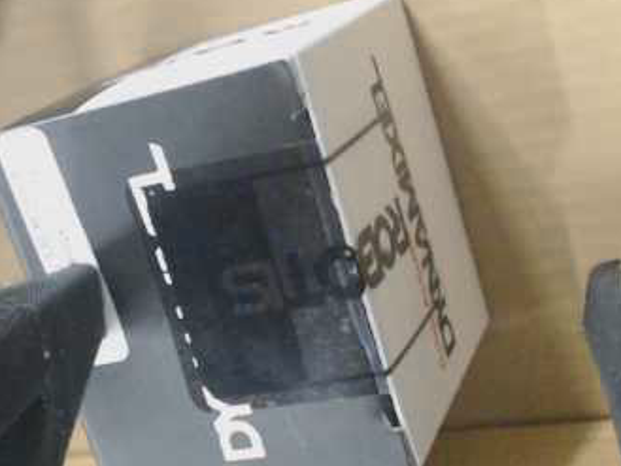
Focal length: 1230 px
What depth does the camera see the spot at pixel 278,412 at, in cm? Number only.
15.2

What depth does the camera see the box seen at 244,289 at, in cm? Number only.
14.7

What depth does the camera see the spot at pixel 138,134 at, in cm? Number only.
14.3

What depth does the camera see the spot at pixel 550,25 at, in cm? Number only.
17.8

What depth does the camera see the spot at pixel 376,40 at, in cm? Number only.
16.6

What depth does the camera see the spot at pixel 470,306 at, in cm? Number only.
18.7

